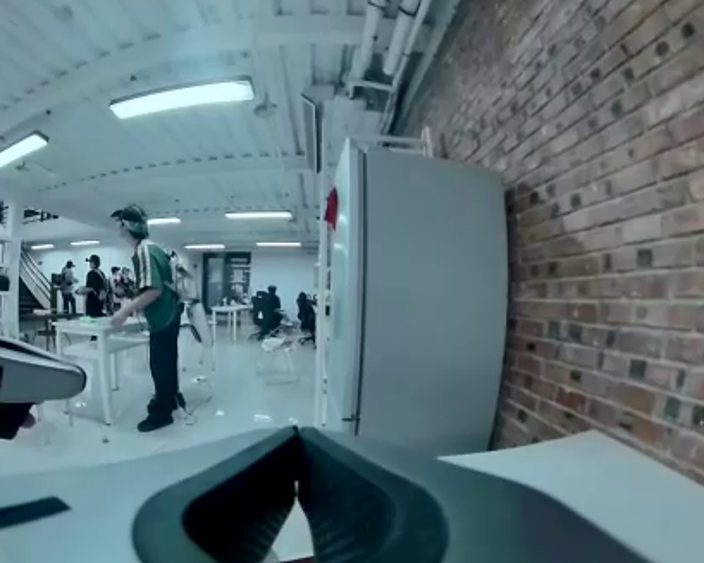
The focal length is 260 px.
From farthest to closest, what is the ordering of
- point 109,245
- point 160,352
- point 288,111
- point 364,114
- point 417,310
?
point 109,245
point 288,111
point 364,114
point 160,352
point 417,310

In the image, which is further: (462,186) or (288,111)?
(288,111)

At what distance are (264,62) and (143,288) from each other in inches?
80.46

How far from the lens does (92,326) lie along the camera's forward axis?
131.6 cm

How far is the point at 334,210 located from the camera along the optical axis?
0.963 m

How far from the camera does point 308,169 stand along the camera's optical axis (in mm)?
3242

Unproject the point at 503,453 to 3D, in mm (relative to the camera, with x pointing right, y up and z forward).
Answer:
(327, -343, 449)

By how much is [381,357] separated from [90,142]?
395.2cm

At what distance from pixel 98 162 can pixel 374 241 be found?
13.917 ft

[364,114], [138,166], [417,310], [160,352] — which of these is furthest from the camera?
[138,166]

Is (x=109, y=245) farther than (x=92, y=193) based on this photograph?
Yes

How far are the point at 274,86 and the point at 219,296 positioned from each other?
2.912 metres

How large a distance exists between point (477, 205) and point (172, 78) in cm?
257.5

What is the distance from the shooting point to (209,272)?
141.99 inches

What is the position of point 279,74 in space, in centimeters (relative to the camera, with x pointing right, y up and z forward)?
(-54.9, 180.3, 188.2)

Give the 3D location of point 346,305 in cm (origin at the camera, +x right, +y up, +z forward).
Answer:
(-1.4, -6.9, 74.5)

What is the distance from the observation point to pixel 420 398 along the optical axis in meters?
0.752

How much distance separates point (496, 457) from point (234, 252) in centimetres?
396.2

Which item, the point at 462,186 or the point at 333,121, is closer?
the point at 462,186

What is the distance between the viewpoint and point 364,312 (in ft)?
2.398

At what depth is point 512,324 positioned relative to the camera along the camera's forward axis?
0.884 metres

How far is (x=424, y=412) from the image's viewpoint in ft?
2.470

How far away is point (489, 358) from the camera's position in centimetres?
80.7
